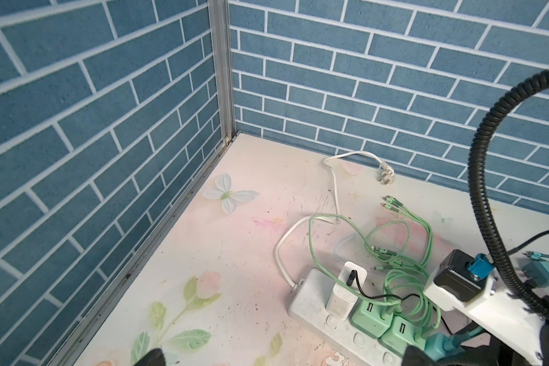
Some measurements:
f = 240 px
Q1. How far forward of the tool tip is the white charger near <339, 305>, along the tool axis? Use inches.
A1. Roughly 7.0 in.

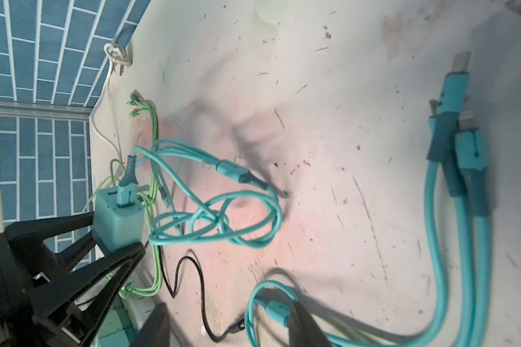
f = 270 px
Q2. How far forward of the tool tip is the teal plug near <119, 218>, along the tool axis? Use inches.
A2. Roughly 4.1 in.

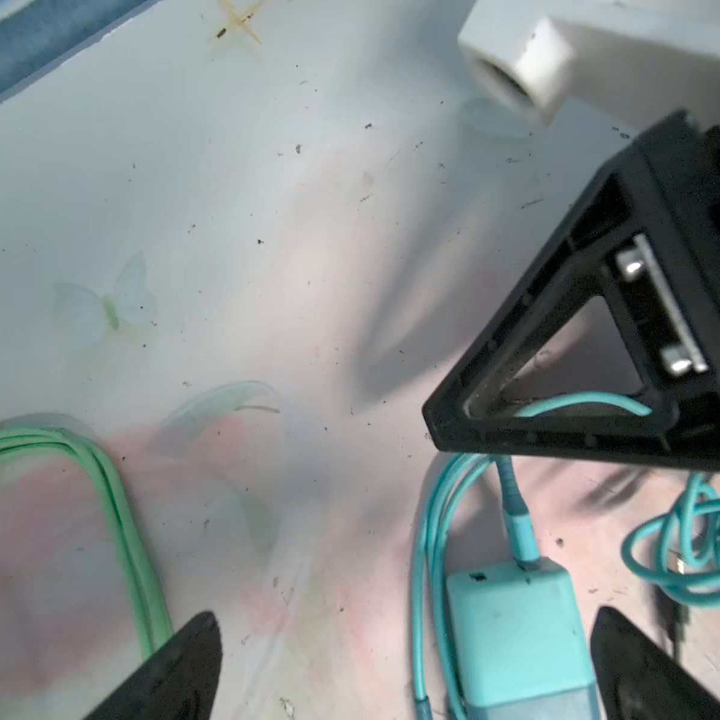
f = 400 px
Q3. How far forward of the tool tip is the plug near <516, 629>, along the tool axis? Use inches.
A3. Roughly 1.1 in.

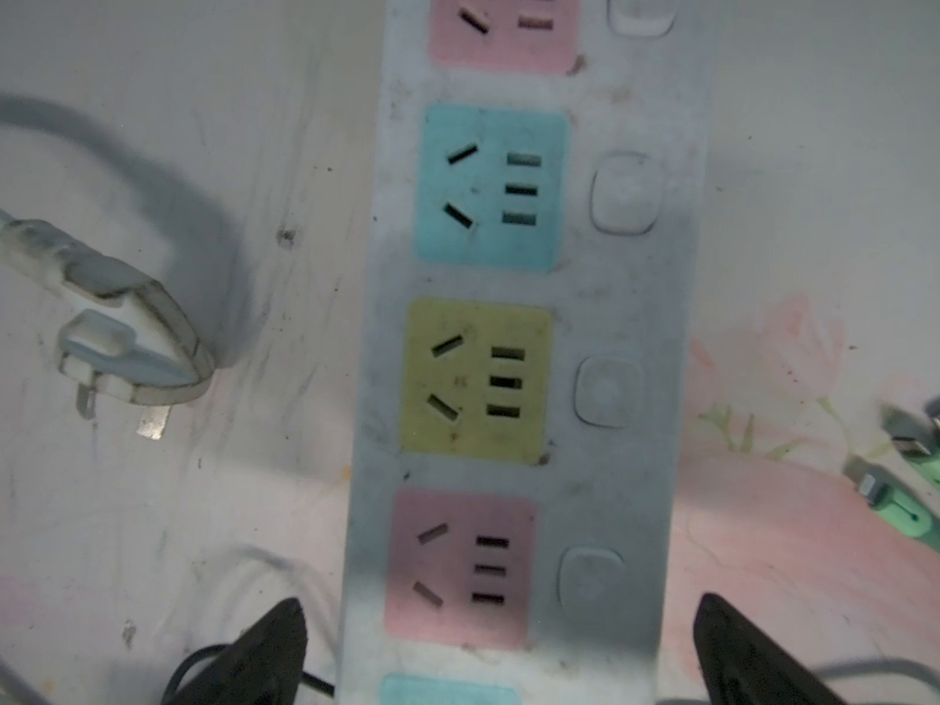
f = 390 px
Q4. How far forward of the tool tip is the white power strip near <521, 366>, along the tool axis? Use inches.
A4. Roughly 0.8 in.

